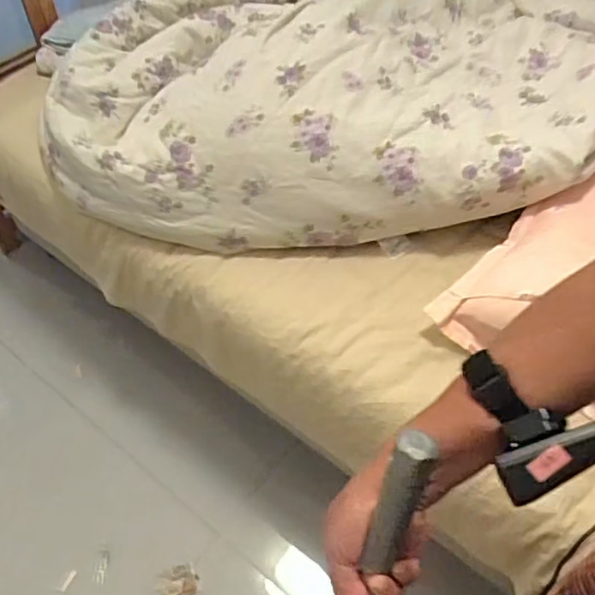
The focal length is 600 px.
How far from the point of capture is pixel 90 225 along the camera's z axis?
1168 millimetres

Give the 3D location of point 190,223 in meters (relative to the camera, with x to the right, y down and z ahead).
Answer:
(-0.186, -0.128, 1.023)

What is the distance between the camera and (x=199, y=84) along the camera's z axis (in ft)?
3.314

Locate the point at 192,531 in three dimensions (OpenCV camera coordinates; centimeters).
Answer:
(-23.0, 51.2, 128.5)

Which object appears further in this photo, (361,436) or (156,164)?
(156,164)

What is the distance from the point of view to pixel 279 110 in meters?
0.978

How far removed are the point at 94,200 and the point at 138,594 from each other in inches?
31.42

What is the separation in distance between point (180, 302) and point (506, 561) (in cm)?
64.9

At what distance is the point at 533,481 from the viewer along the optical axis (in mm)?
392

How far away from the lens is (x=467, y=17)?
1.217 meters

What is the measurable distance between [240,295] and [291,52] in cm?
41.9

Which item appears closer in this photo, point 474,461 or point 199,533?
point 474,461

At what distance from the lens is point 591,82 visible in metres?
1.017

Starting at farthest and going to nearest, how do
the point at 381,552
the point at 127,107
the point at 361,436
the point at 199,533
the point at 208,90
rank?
the point at 199,533, the point at 127,107, the point at 208,90, the point at 361,436, the point at 381,552

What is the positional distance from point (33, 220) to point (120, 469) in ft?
1.986

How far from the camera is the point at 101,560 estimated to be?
1220 millimetres

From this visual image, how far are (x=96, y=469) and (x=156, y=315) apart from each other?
1.459 feet

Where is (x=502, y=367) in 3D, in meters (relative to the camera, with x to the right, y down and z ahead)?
(0.143, 0.049, 0.427)

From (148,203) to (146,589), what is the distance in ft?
2.578

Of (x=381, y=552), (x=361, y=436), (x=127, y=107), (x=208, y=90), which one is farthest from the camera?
(x=127, y=107)

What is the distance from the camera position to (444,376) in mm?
881

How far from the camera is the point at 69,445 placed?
4.682 feet

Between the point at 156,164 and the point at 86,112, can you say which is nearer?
the point at 156,164
